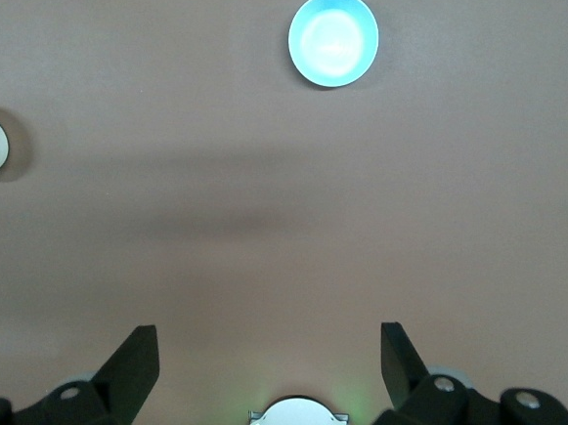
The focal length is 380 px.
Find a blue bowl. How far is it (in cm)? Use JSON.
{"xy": [334, 33], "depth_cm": 53.9}
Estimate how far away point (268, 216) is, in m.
0.610
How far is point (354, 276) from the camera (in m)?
0.627
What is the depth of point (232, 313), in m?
0.655
